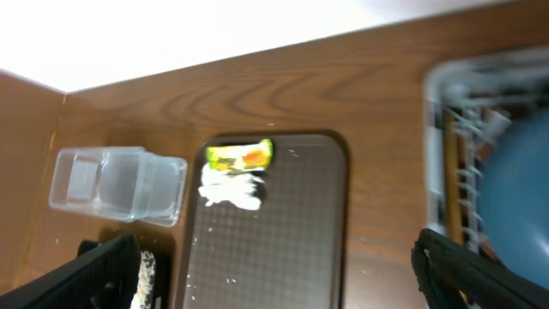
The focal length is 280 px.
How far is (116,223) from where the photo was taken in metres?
0.65

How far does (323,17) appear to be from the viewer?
431mm

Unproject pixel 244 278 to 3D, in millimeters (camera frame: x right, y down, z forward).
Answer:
(-46, 206, 457)

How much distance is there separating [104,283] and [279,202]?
0.38 m

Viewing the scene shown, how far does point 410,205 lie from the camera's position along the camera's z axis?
14.32 inches

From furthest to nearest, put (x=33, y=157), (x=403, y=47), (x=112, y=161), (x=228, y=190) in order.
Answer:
(x=33, y=157) → (x=112, y=161) → (x=228, y=190) → (x=403, y=47)

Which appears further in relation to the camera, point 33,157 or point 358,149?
point 33,157

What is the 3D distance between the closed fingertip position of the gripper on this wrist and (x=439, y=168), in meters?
0.24

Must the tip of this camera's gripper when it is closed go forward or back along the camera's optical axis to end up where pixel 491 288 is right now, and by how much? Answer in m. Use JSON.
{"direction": "back", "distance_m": 0.033}

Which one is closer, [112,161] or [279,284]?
[279,284]

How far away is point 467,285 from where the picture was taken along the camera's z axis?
67 millimetres

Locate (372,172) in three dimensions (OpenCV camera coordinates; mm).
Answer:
(143, 27, 395)

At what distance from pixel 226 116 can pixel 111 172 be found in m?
0.36

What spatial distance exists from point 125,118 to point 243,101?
0.38 m

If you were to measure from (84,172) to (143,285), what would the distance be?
0.33 meters

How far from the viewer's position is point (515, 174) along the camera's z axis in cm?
23.5

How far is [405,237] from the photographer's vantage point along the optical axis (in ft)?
1.18

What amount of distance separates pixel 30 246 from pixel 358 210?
3.202 ft

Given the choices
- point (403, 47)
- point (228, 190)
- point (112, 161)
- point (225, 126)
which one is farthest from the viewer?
point (112, 161)

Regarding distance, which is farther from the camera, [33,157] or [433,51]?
[33,157]

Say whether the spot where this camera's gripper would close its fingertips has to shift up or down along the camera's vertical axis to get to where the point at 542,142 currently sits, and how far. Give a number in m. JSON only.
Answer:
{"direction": "up", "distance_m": 0.044}

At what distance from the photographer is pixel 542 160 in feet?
0.74

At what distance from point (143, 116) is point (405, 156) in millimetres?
594

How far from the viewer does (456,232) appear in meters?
0.31

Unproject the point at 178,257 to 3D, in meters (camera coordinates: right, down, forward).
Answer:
(-0.180, 0.201, 0.537)

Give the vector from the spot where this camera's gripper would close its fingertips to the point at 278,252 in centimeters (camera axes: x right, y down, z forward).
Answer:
(1.0, 12.1, 34.2)

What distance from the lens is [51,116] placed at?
2.952 feet
